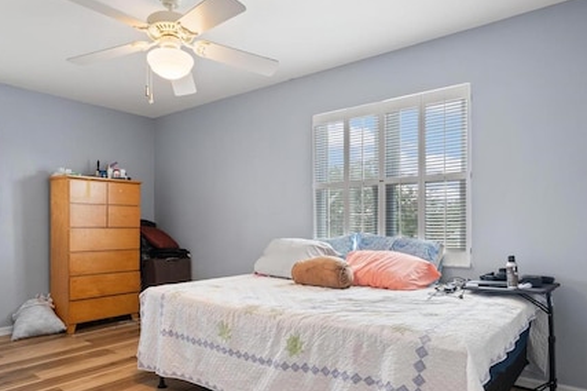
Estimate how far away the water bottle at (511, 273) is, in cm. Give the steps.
Edges: (510, 255), (512, 288)
True size ≈ 19.3 cm
Size in the image = √((512 − 510)² + (288 − 255)²) = 33 px
Focal length ≈ 430 px
Depth = focal length × true size ÷ size in the image = 430 × 19.3 ÷ 33 = 251.5 cm
